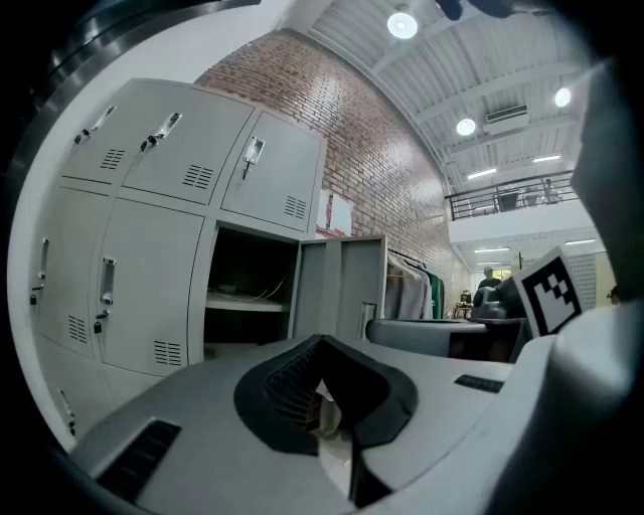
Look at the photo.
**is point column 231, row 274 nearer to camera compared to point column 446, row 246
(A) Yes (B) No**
A

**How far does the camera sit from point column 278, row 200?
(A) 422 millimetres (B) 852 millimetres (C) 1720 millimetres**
A

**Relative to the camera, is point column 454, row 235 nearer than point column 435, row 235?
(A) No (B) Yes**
A

